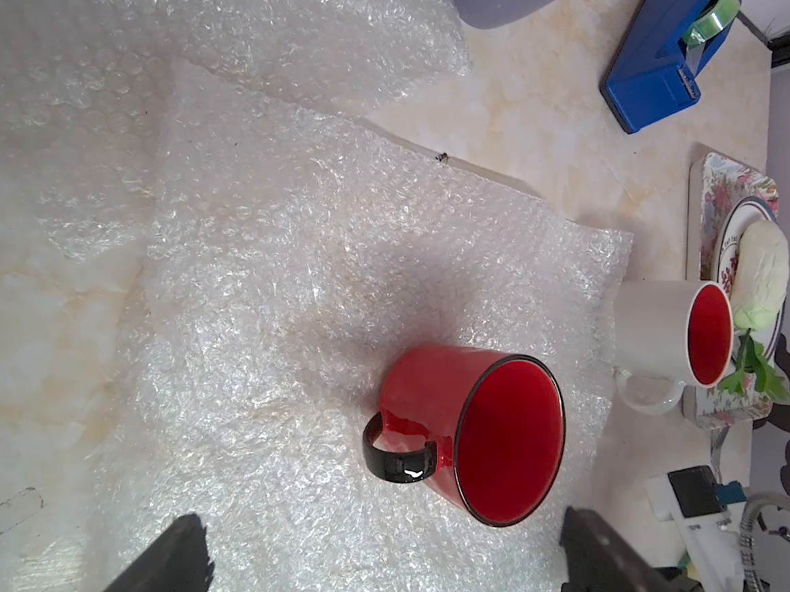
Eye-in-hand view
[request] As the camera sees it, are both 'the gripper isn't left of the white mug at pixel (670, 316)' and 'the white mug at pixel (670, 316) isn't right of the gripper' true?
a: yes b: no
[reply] b
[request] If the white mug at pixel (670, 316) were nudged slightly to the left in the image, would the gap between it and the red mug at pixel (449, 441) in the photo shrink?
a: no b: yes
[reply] b
